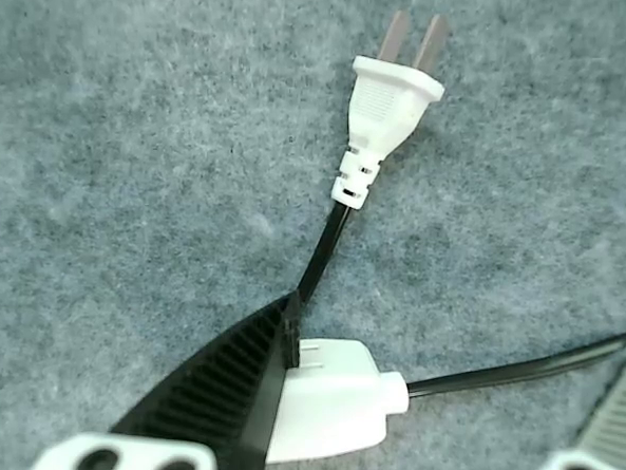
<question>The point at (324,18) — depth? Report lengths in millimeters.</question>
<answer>About 137 mm.</answer>
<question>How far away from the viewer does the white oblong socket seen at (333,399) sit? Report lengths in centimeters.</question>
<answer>About 11.3 cm.</answer>
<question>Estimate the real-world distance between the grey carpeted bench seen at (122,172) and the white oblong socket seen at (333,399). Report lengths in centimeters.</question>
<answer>About 8.9 cm.</answer>
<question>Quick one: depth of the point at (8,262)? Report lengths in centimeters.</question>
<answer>About 14.8 cm.</answer>
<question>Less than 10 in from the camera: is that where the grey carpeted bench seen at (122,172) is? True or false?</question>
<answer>True.</answer>
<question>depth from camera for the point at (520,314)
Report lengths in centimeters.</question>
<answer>About 13.5 cm.</answer>
